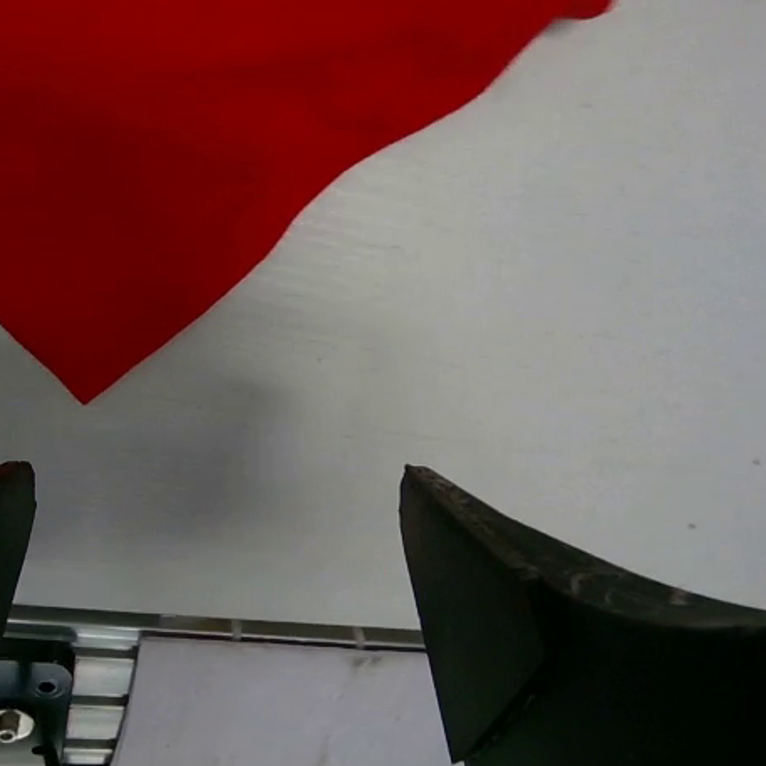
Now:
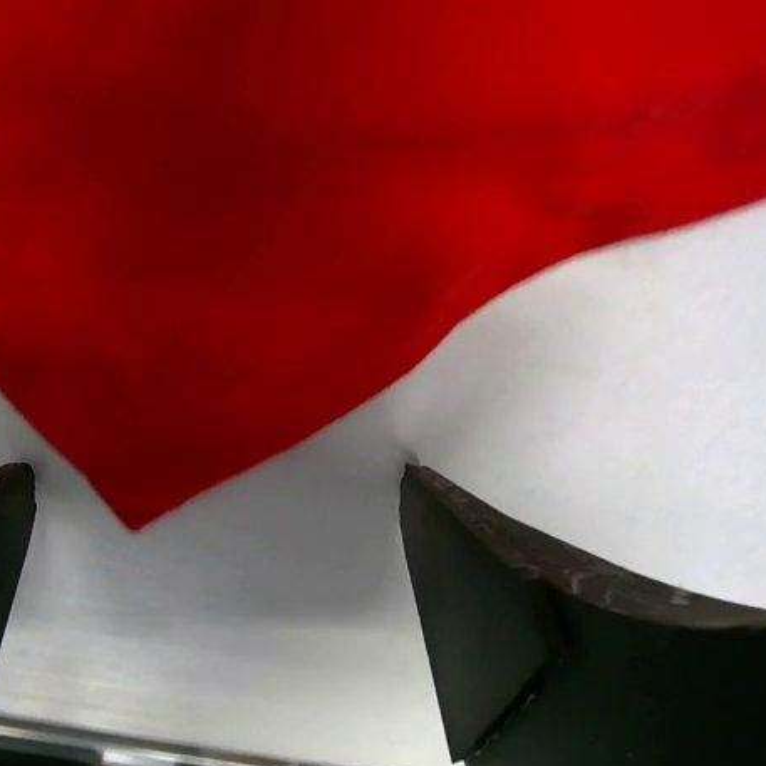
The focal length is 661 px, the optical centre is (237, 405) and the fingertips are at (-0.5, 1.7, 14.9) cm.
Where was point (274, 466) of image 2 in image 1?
[181, 342]
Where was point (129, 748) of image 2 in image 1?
[96, 623]
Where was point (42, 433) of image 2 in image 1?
[16, 337]
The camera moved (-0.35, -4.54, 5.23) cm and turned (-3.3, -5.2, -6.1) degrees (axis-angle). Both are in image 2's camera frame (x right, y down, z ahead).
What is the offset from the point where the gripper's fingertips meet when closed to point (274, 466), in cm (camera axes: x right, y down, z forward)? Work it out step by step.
Same point in image 1: (181, 342)
Lens distortion: small
Corrected for the turn = (181, 342) rotated by (3.3, 5.2, 6.1) degrees = (250, 301)
Shift in y = 301 - 466 = -165 px
Pixels from centre = 301 - 405 = -104 px
Depth = (focal length × move down - pixels from centre × move ahead) / shift = (661 × (-4.54) - (-104) × 5.23) / (-165) = (-3000.94 - (-543.92)) / (-165) = -2457.02 / (-165) = 14.9 cm
Right of the camera = (x - centre x) × depth / focal length = (274 - 237) × 14.9 / 661 = 0.8 cm
Down from the camera = (y - centre y) × depth / focal length = (466 - 405) × 14.9 / 661 = 1.4 cm
From the fingertips = (right, down, depth) - fingertips = (0.8, 1.4, 14.9) - (-0.5, 1.7, 14.9) = (1.3, -0.3, 0.0) cm
Is that point where the fingertips would close? yes
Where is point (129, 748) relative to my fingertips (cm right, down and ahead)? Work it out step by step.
Same point in image 1: (96, 623)
Lens distortion: small
Corrected for the turn = (96, 623) rotated by (3.3, 5.2, 6.1) degrees = (140, 566)
Shift in y = 566 - 748 = -182 px
Pixels from centre = 566 - 405 = 161 px
Depth = (focal length × move down - pixels from centre × move ahead) / shift = (661 × (-4.54) - 161 × 5.23) / (-182) = (-3000.94 - 842.03) / (-182) = -3842.97 / (-182) = 21.1 cm
Right of the camera ≈ -3.5 cm
Down from the camera ≈ 11.1 cm
From the fingertips = (right, down, depth) - fingertips = (-3.5, 11.1, 21.1) - (-0.5, 1.7, 14.9) = (-3.0, 9.4, 6.2) cm
Is that point where the fingertips would close? no
